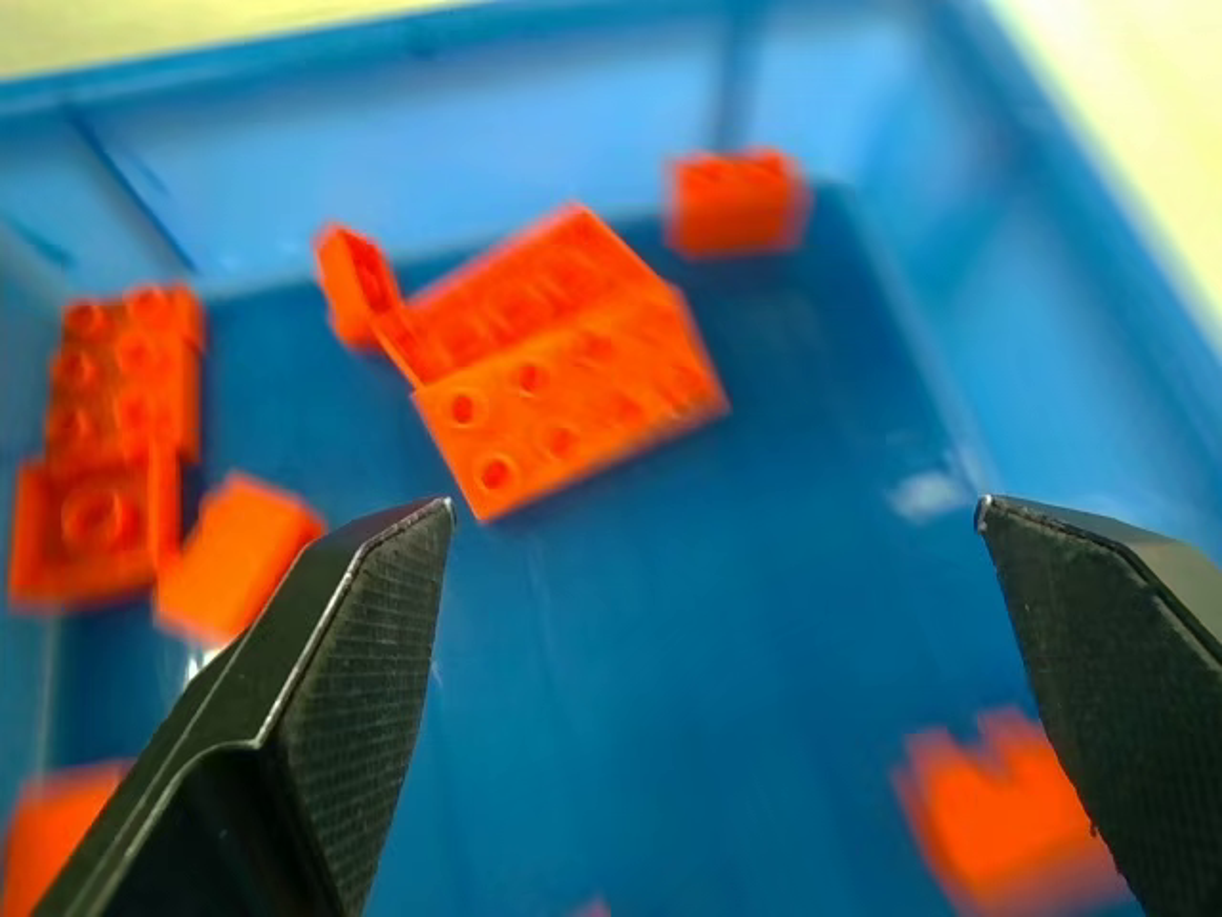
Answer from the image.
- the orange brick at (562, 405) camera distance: 0.156 m.
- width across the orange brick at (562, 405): 0.031 m.
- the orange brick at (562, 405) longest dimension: 0.060 m.
